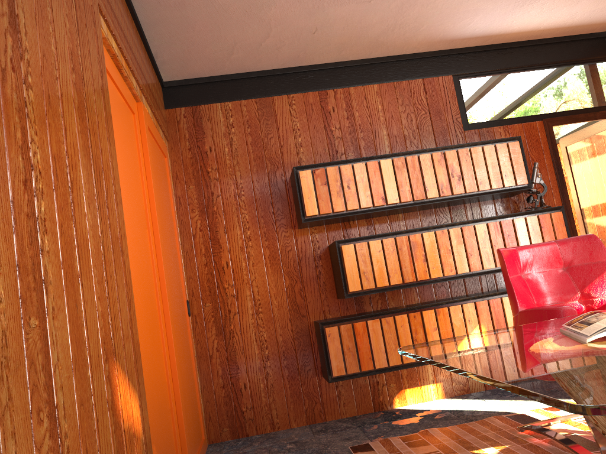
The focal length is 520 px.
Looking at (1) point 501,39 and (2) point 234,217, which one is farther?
(1) point 501,39

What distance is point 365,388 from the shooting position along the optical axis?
12.1 feet

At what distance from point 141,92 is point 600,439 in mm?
2748

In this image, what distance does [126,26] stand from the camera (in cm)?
267

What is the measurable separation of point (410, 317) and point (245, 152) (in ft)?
5.42

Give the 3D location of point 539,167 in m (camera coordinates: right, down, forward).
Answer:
(1.82, -0.46, 4.05)

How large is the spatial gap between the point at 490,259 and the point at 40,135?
3063mm

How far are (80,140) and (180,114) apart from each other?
2407 mm

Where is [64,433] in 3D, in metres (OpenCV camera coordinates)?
(-0.49, 0.42, 1.07)

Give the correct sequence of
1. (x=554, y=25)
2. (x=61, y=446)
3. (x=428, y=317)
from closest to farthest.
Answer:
1. (x=61, y=446)
2. (x=428, y=317)
3. (x=554, y=25)

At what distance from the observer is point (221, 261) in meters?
3.72

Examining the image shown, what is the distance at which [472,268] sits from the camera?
11.7 ft

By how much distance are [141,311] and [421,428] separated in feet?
6.00

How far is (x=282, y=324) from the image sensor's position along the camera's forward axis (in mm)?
3692

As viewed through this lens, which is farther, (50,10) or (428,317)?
(428,317)

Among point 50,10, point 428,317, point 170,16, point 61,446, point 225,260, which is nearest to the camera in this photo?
point 61,446

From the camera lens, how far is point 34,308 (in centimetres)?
102

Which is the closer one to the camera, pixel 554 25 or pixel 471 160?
pixel 471 160

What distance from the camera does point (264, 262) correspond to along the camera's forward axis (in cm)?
374

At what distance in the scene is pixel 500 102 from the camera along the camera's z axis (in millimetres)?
4123

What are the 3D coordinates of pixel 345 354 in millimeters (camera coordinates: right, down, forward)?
(277, 824, 3390)

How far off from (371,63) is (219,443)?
2.96 meters

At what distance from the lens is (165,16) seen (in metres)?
3.01
